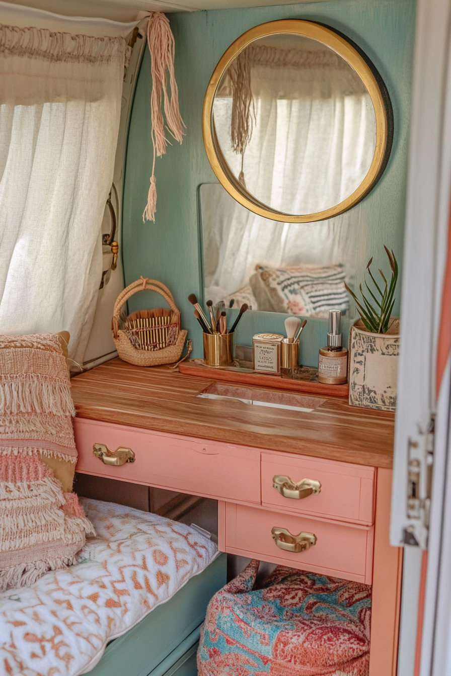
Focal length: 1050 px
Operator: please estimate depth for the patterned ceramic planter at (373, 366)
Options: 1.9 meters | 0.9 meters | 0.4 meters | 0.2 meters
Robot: 1.9 meters
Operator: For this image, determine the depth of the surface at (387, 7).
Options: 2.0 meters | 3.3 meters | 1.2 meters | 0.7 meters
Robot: 2.0 meters
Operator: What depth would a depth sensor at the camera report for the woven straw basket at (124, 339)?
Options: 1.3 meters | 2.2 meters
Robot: 2.2 meters
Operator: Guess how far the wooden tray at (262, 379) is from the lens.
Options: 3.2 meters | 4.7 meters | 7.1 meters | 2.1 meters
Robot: 2.1 meters
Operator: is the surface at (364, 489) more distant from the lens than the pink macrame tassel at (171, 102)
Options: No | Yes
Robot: No
